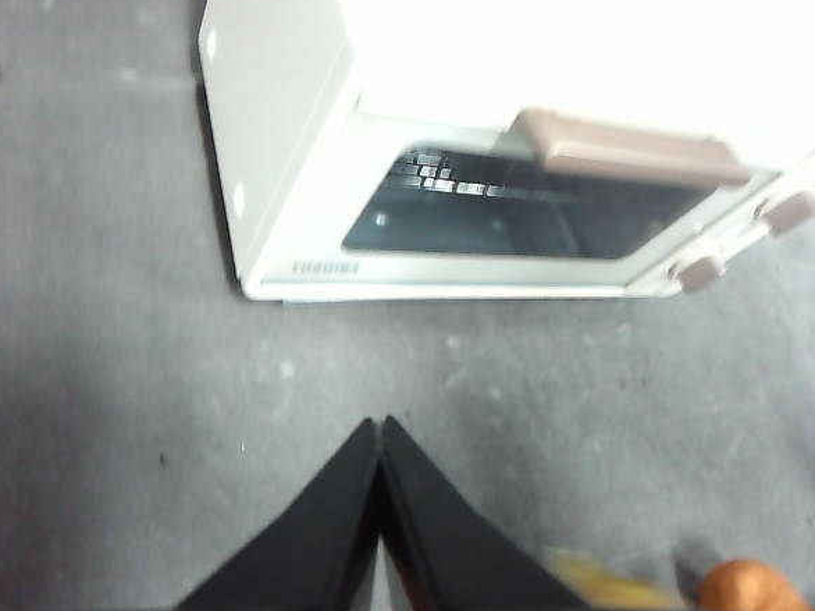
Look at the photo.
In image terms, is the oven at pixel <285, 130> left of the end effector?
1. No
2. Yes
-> 2.
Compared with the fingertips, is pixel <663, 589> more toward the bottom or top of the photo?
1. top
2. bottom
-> 2.
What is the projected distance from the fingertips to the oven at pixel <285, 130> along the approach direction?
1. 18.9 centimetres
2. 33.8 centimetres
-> 1.
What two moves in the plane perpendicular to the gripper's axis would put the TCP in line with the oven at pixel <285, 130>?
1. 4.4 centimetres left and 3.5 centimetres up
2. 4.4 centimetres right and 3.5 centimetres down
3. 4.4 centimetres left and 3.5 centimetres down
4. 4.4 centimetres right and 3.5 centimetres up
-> 1.
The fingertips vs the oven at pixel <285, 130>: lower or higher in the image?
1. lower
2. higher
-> 1.
